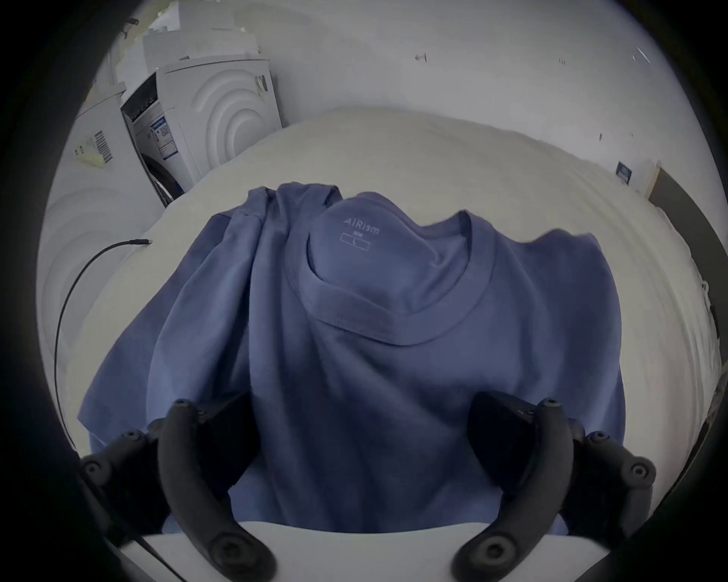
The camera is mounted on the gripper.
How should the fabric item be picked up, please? Grip it gently, without pulling hard.
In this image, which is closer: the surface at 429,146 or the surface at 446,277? Of the surface at 429,146 and the surface at 446,277, the camera is closer to the surface at 446,277.
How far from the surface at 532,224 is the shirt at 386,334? A straight line from the shirt at 386,334 to the surface at 532,224 would be 18 centimetres long.
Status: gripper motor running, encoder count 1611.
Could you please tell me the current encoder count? The encoder count is 1611.
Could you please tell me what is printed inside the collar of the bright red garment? The garment is actually blue, and the print inside its collar reads "AIRism".
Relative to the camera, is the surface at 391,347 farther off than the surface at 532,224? Nope.
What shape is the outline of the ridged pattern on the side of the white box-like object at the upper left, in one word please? Circular
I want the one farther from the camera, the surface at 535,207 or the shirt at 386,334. Ranking the surface at 535,207 and the shirt at 386,334 by depth, the farther comes out as the surface at 535,207.
